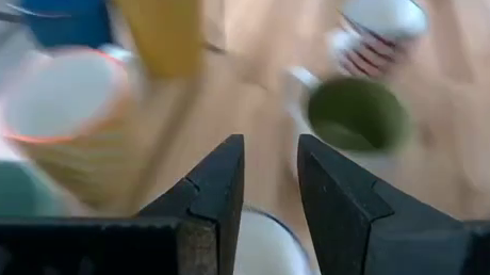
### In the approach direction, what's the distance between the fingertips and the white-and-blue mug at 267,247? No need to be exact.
About 7 cm along the axis.

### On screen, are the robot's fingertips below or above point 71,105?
In the shot, the robot's fingertips are below point 71,105.

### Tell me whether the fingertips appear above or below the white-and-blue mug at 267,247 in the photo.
In the photo, the fingertips are above the white-and-blue mug at 267,247.

